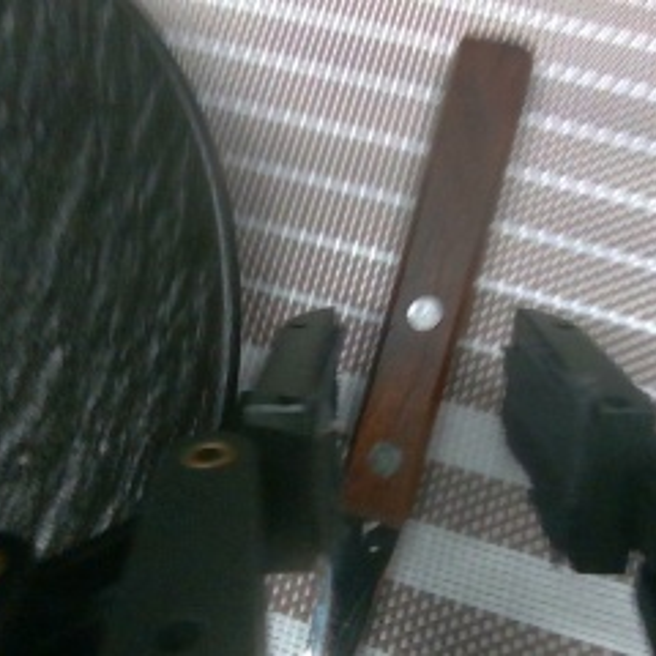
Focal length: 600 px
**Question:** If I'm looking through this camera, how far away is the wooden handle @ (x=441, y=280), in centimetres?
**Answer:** Approx. 11.0cm

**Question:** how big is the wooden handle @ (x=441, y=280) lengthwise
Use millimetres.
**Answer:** Approx. 96mm

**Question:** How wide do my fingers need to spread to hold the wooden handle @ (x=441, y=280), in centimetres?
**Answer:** Approx. 1.4cm

